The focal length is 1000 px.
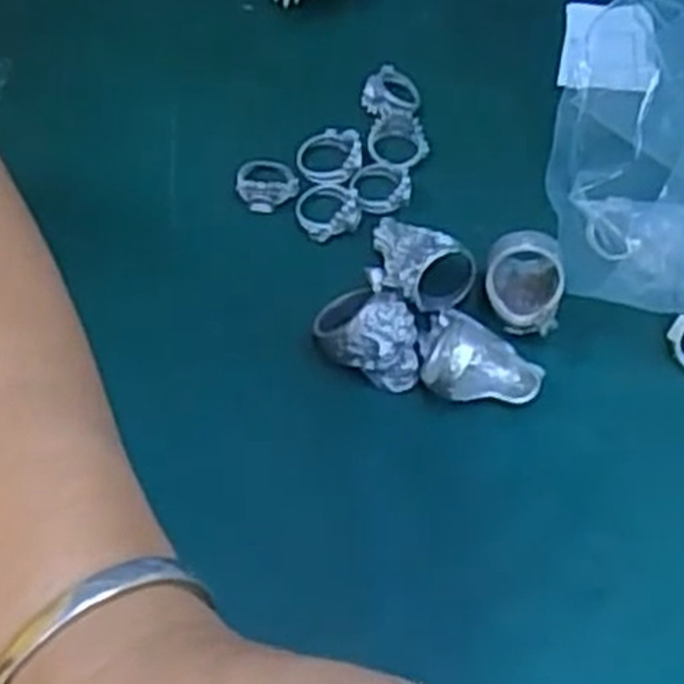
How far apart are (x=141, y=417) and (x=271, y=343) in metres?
0.05

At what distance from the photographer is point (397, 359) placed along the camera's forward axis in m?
0.31

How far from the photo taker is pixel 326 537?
0.29 metres

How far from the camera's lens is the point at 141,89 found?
385mm

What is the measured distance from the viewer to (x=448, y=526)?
0.971ft

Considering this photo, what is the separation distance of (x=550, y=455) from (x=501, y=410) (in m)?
0.02

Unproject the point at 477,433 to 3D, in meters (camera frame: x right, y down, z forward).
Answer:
(0.043, 0.029, 0.313)

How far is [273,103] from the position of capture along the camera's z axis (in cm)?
38.5

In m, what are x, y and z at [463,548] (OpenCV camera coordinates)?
(0.036, 0.060, 0.293)

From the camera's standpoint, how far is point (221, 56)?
40.1cm

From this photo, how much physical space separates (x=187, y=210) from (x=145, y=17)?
0.358ft

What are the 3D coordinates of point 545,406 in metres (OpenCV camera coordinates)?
(0.065, 0.020, 0.317)

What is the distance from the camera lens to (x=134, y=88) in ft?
1.26

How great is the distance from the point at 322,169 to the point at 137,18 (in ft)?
0.37

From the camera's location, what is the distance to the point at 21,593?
0.21 metres

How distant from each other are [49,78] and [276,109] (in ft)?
0.29

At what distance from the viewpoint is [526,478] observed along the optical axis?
0.996 ft
